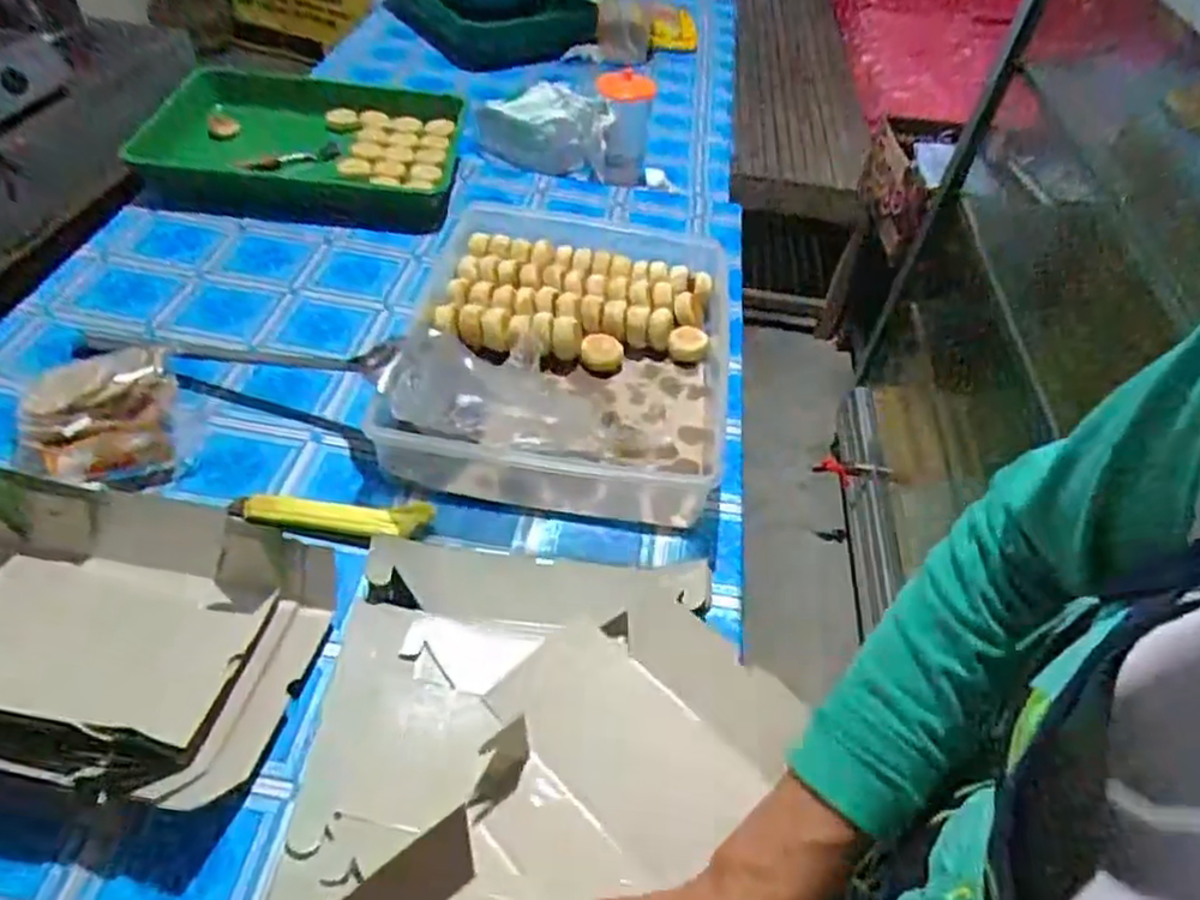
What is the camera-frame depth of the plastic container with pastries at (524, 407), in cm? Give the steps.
Opposite edges: (366, 418), (720, 473)
True size across the view ≈ 33.1 cm
Size in the image = √((720 − 366)² + (473 − 418)²) = 358 px
Focal length ≈ 780 px
Depth = focal length × true size / size in the image = 780 × 33.1 / 358 = 72.1 cm
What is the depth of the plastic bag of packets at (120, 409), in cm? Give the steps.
Opposite edges: (17, 419), (202, 419)
True size across the view ≈ 14.9 cm
Size in the image = 202 − 17 = 185 px
Depth = focal length × true size / size in the image = 780 × 14.9 / 185 = 62.8 cm
